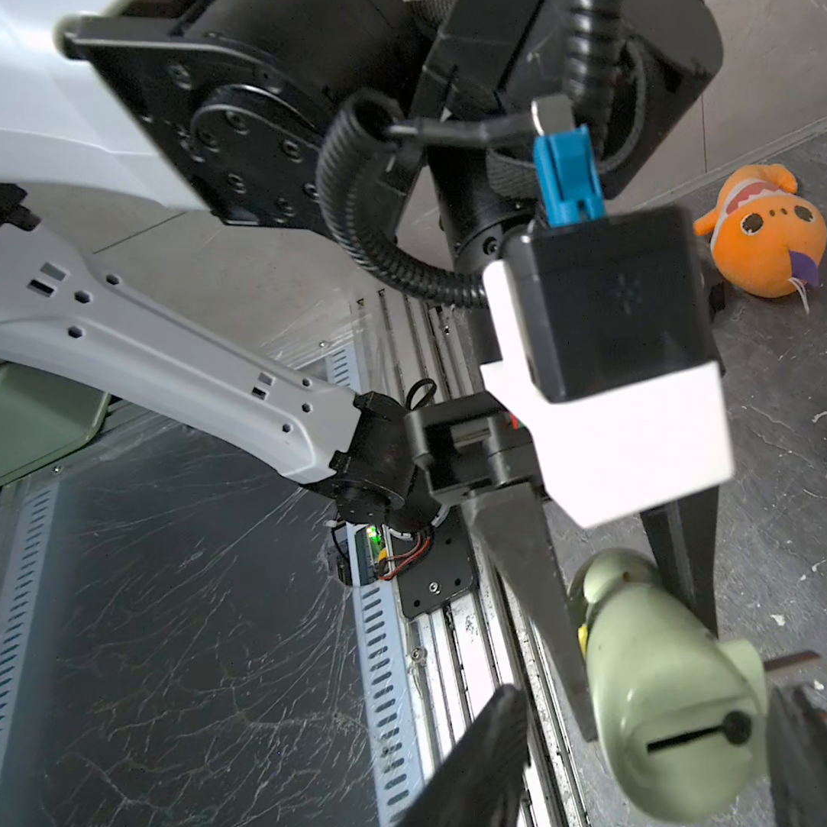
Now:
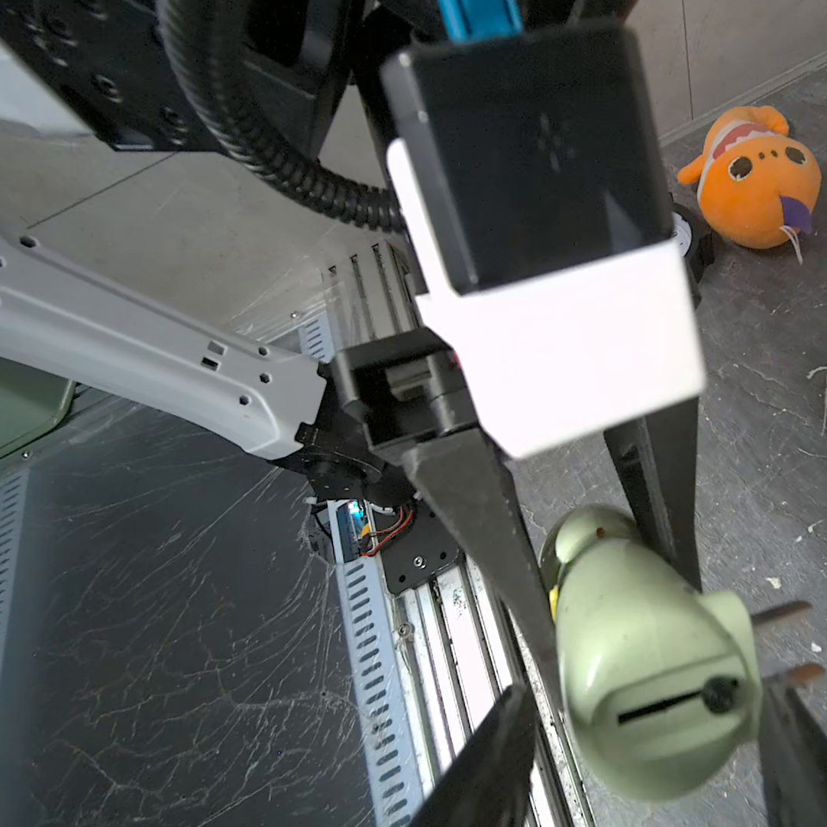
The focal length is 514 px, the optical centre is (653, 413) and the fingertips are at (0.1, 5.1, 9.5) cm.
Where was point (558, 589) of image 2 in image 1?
[588, 628]
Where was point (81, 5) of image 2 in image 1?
[228, 124]
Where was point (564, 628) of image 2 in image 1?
[597, 665]
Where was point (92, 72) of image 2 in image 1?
[226, 171]
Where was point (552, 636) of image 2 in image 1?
[582, 671]
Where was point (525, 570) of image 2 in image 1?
[563, 611]
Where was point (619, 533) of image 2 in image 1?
[643, 578]
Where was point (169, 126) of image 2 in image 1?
[279, 211]
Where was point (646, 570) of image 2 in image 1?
[670, 616]
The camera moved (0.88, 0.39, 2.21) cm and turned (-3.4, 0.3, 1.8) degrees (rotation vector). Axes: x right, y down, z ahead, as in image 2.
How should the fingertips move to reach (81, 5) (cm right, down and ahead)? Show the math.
Same point in image 1: (228, 124)
Lens distortion: small
Corrected for the turn = (228, 124) rotated by (3.4, -0.3, -1.8) degrees = (198, 95)
Parallax in x = 198 - 81 = 117 px
Pixels from centre = 198 - 653 = -455 px
Depth = (focal length * move right - pixels from centre * move ahead) / parallax = (514 * 0.88 - (-455) * 2.21) / 117 = (452.32 - (-1005.55)) / 117 = 1457.87 / 117 = 12.5 cm
Right of the camera ~ -13.9 cm
Down from the camera ~ -9.3 cm
From the fingertips = (right, down, depth) - fingertips = (-13.9, -9.3, 12.5) - (0.1, 5.1, 9.5) = (-14.0, -14.4, 3.0) cm
If I closed now, would that point be between the fingertips? no
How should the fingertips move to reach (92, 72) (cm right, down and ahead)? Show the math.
Same point in image 1: (226, 171)
Lens distortion: small
Corrected for the turn = (226, 171) rotated by (3.4, -0.3, -1.8) degrees = (200, 146)
Parallax in x = 200 - 92 = 108 px
Pixels from centre = 200 - 653 = -453 px
Depth = (focal length * move right - pixels from centre * move ahead) / parallax = (514 * 0.88 - (-453) * 2.21) / 108 = (452.32 - (-1001.13)) / 108 = 1453.45 / 108 = 13.5 cm
Right of the camera ~ -14.8 cm
Down from the camera ~ -8.4 cm
From the fingertips = (right, down, depth) - fingertips = (-14.8, -8.4, 13.5) - (0.1, 5.1, 9.5) = (-14.9, -13.5, 4.0) cm
If I closed now, would that point be between the fingertips? no
